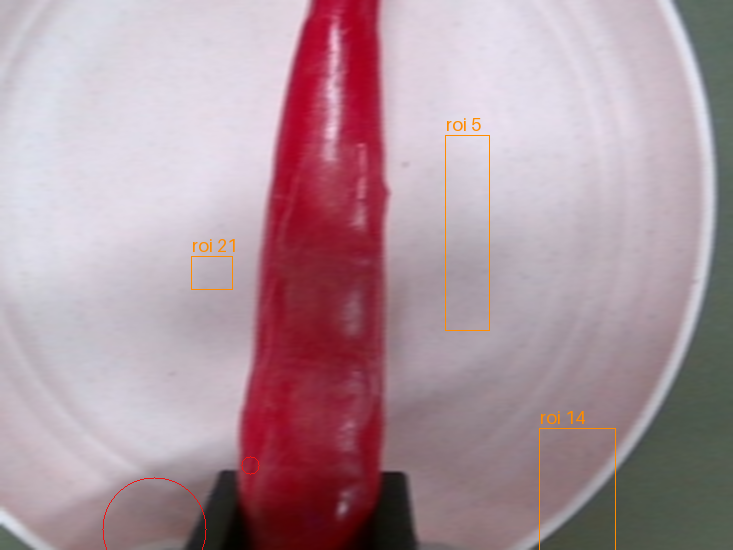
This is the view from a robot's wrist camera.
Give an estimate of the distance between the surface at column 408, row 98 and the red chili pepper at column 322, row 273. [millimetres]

59mm.

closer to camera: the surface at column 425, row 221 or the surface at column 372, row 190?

The surface at column 372, row 190.

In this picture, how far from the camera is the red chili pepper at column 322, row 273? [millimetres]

139mm.

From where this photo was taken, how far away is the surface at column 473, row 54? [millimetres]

174mm.

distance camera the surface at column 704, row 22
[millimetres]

180mm.

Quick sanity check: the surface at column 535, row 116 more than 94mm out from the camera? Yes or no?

Yes.

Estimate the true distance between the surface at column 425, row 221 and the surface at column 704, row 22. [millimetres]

88mm.

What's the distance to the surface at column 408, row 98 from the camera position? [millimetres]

175mm.

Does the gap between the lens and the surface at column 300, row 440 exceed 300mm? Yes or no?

No.

